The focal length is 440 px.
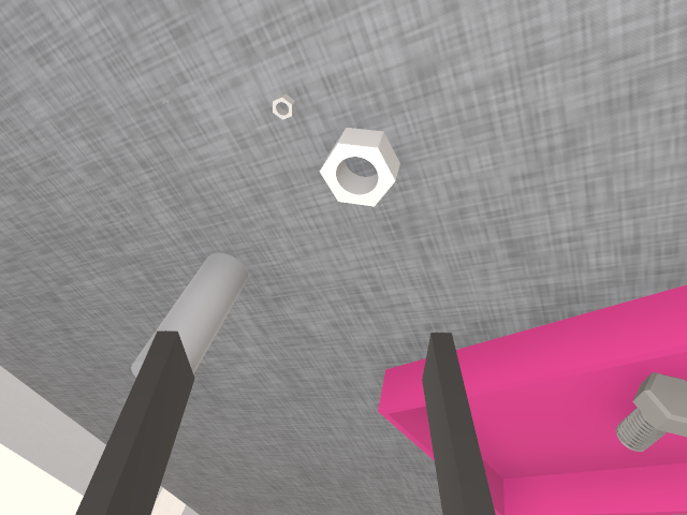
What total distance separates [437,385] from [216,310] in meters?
0.194

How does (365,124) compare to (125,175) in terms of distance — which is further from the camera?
(125,175)

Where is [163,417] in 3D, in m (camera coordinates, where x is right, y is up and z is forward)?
(-0.040, -0.035, 0.096)

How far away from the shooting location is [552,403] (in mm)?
309

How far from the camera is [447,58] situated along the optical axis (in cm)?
18.0

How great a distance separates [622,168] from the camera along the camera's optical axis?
0.193 m

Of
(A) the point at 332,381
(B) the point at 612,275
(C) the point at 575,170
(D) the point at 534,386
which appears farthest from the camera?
(A) the point at 332,381

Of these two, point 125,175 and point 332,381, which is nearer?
point 125,175

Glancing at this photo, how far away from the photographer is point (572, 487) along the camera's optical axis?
355mm

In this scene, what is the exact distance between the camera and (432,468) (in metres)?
0.423

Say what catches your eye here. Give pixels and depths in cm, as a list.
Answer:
- bolt (655, 412): 25.1 cm
- tray (567, 417): 31.6 cm
- cylinder (202, 307): 25.7 cm
- nut (280, 111): 21.0 cm

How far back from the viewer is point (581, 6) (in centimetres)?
15.8

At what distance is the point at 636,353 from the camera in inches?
8.53

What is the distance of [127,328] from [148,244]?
0.123 meters

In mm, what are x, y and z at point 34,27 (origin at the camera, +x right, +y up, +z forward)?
(-152, 113, 214)

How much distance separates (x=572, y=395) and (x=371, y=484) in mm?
272

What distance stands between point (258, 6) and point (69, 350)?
402mm

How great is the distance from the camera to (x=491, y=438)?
357 millimetres
